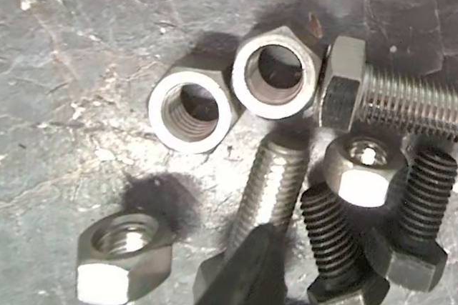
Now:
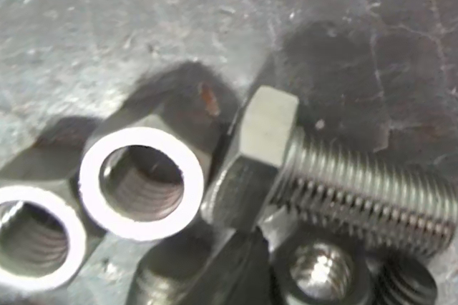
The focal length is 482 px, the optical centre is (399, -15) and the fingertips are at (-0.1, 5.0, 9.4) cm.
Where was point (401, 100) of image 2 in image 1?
[453, 33]
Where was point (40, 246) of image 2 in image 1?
[189, 124]
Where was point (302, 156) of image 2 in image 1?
[373, 80]
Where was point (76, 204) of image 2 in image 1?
[227, 88]
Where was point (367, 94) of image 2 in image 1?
[428, 28]
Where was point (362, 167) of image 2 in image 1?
[418, 87]
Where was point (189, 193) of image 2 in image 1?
[306, 86]
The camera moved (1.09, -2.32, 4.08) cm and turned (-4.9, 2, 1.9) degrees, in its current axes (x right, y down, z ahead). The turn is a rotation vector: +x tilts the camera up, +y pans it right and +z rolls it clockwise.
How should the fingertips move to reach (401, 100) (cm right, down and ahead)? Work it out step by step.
Match in image 1: (453, 33)
Lens distortion: small
With the camera's turn undone = (453, 33) rotated by (4.9, -2, -1.9) degrees = (437, -10)
Parallax in y = -10 − 100 = -110 px
Pixels from centre = -10 − (-15) = 5 px
Depth = (focal length × move down − pixels from centre × move ahead) ÷ parallax = (482 × (-2.32) − 5 × 4.08) ÷ (-110) = (-1118.24 − 20.4) ÷ (-110) = -1138.64 ÷ (-110) = 10.4 cm
Right of the camera ≈ 0.1 cm
Down from the camera ≈ 2.3 cm
Offset = (right, down, depth) − fingertips = (0.1, 2.3, 10.4) − (-0.1, 5.0, 9.4) = (0.2, -2.7, 1.0) cm
Between the fingers? no
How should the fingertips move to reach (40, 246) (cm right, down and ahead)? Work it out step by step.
Match in image 1: (189, 124)
Lens distortion: small
With the camera's turn undone = (189, 124) rotated by (4.9, -2, -1.9) degrees = (177, 89)
Parallax in y = 89 − 246 = -157 px
Pixels from centre = 89 − (-15) = 104 px
Depth = (focal length × move down − pixels from centre × move ahead) ÷ parallax = (482 × (-2.32) − 104 × 4.08) ÷ (-157) = (-1118.24 − 424.32) ÷ (-157) = -1542.56 ÷ (-157) = 9.8 cm
Right of the camera ≈ -7.3 cm
Down from the camera ≈ 5.0 cm
Offset = (right, down, depth) − fingertips = (-7.3, 5.0, 9.8) − (-0.1, 5.0, 9.4) = (-7.2, 0.0, 0.4) cm
Between the fingers? no
